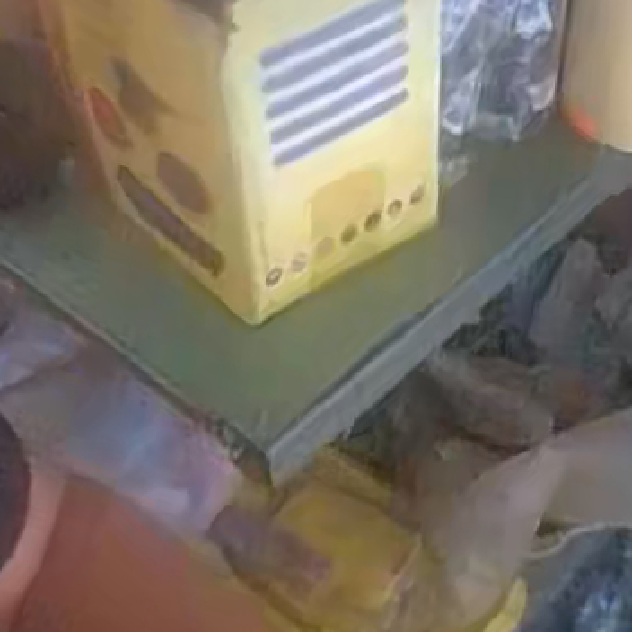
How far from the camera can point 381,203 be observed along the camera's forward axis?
0.545 m

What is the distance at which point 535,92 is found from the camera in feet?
2.025

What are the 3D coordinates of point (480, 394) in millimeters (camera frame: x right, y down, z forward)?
(153, 73, 1012)

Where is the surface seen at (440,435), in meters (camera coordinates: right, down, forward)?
(0.120, 0.115, 1.043)

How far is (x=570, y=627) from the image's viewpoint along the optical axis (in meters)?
1.045

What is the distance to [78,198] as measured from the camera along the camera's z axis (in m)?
0.656

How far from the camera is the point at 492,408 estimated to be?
3.323ft

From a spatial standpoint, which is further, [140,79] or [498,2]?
[498,2]

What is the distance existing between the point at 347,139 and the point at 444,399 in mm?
564

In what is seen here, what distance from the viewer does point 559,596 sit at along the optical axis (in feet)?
3.421

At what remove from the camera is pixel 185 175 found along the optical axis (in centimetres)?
51.0

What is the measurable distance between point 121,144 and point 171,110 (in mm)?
76

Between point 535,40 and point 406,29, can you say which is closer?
point 406,29

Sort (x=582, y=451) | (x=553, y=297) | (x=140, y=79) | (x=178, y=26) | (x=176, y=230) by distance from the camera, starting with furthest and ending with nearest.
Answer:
(x=553, y=297) → (x=582, y=451) → (x=176, y=230) → (x=140, y=79) → (x=178, y=26)

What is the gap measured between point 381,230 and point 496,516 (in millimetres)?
470

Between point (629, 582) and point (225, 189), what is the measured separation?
88.0 centimetres

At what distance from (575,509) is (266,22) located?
63.2 centimetres

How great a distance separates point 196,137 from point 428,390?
59.0 centimetres

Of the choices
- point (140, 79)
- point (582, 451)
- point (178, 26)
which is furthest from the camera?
point (582, 451)

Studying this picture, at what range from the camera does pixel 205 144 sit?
48.4cm

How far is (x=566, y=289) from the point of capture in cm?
108.5

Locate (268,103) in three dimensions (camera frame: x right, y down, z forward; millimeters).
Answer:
(-20, -89, 460)

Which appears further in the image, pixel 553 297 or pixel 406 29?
pixel 553 297
